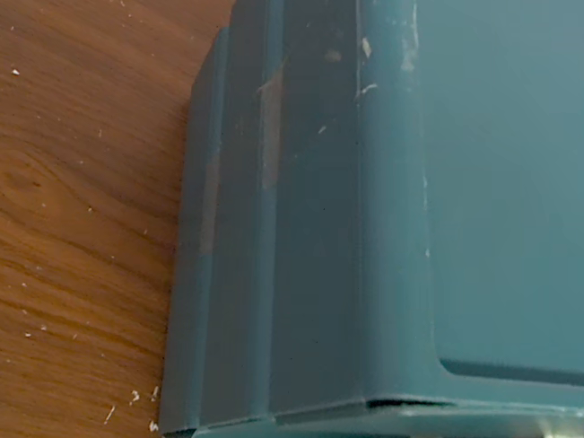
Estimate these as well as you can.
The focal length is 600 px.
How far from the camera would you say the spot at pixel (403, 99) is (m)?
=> 0.164 meters
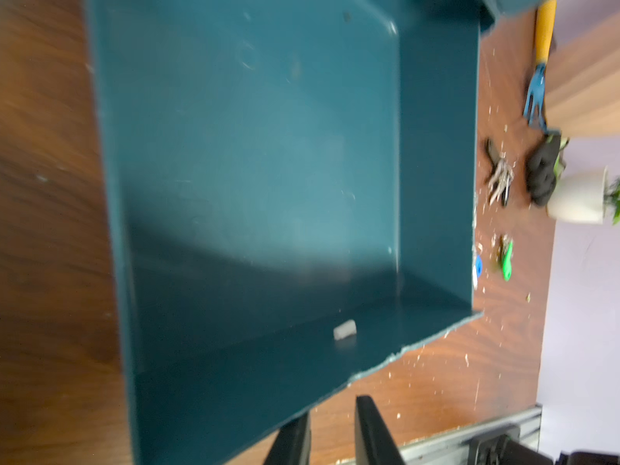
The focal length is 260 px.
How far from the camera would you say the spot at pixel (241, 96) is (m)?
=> 0.130 meters
